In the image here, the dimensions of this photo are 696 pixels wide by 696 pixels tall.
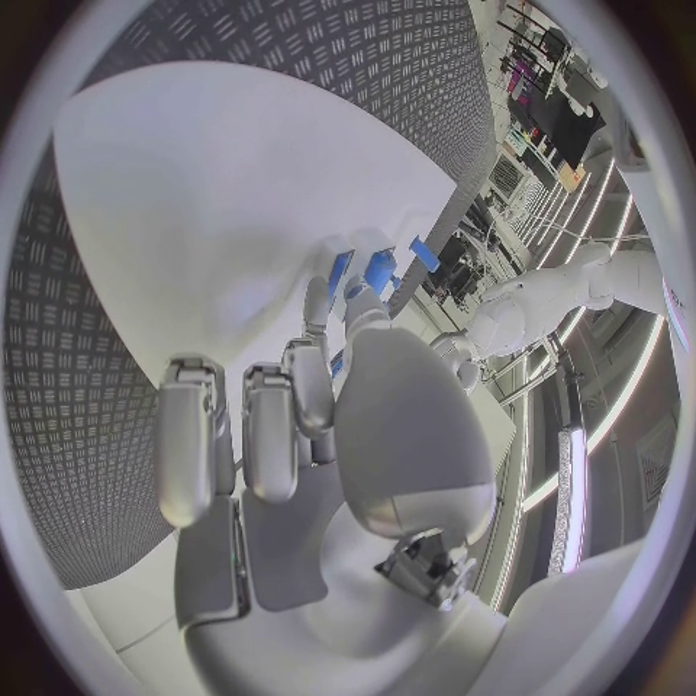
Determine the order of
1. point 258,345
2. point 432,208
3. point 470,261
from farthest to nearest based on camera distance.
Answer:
1. point 470,261
2. point 432,208
3. point 258,345

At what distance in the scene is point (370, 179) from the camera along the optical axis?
11.9cm

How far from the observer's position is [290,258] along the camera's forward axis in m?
0.118

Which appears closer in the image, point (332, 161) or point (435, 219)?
point (332, 161)

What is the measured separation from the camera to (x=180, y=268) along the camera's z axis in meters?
0.066

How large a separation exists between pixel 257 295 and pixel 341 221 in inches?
2.82

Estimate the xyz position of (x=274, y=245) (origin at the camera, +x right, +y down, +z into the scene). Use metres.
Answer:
(-0.038, -0.046, 0.102)

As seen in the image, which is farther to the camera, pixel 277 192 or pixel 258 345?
pixel 258 345

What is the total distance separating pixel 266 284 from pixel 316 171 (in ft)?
0.204

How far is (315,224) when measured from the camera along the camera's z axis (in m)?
0.114

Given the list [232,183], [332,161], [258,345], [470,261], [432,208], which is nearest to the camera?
[232,183]

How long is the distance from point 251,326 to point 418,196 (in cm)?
20.4

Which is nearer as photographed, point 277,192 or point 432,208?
point 277,192

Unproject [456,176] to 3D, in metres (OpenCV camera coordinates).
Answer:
(0.179, -0.213, 0.228)

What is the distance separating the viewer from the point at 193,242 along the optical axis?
6.4cm

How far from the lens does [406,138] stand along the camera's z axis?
0.372 feet

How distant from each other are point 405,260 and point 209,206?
0.279 meters

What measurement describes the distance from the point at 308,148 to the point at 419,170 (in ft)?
0.449

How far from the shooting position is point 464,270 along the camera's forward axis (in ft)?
4.262

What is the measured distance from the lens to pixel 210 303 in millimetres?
91

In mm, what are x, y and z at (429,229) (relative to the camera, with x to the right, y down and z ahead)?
(150, -160, 288)

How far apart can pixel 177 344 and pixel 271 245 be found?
70 mm

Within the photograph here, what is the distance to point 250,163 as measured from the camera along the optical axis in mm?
61
